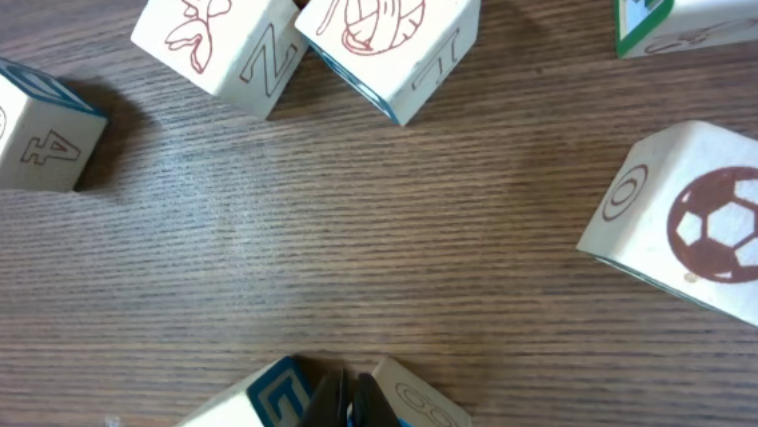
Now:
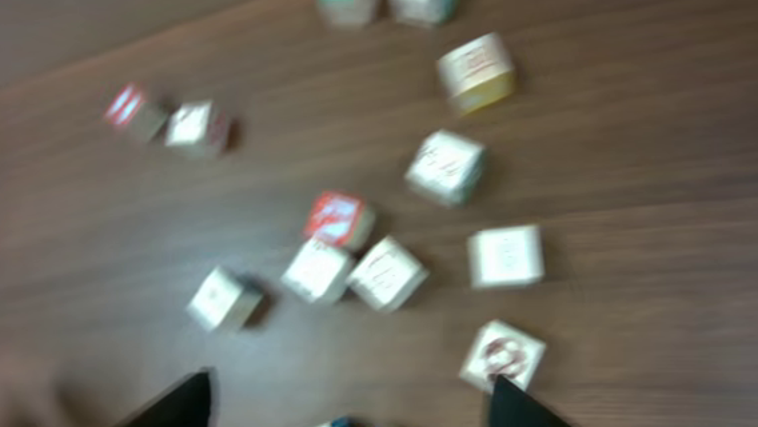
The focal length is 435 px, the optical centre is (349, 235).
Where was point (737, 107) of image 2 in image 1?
out of view
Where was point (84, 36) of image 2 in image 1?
out of view
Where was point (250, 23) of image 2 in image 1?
out of view
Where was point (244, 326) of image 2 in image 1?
[79, 185]
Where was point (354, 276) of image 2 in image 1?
[305, 21]
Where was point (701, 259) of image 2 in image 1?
out of view
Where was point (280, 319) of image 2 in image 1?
[151, 164]
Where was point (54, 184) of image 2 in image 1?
out of view
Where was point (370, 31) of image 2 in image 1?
out of view
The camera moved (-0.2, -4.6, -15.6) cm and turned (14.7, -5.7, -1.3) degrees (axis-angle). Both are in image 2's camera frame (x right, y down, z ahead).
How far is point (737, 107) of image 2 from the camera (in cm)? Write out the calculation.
In image 1: out of view, so can't triangulate
Depth by eye ≈ 23.7 cm
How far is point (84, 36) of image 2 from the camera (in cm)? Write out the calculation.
In image 1: out of view, so can't triangulate
Depth by eye ≈ 44.0 cm
